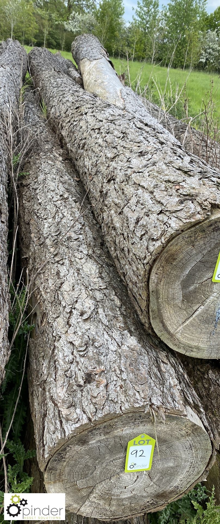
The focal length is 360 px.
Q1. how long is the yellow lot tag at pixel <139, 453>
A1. 11.0 cm.

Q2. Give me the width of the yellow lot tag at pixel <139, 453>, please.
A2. 7.4 cm.

